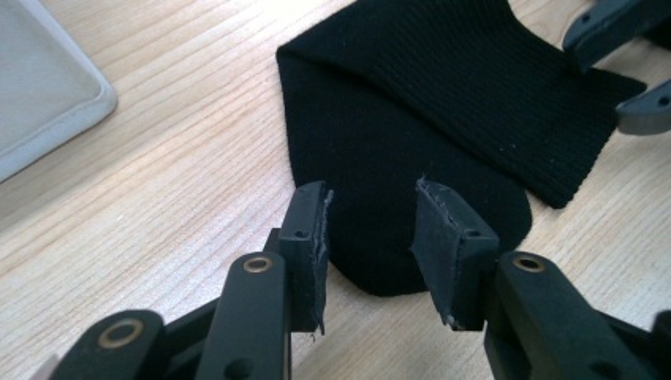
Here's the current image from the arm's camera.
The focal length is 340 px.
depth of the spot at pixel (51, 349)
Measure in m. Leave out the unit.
0.111

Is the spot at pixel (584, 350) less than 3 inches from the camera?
yes

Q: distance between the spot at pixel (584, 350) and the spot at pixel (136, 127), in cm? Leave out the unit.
16.1

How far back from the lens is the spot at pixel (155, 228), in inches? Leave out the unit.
5.0

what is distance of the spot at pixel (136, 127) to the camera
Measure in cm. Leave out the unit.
14.5

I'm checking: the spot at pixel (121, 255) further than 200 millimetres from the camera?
no

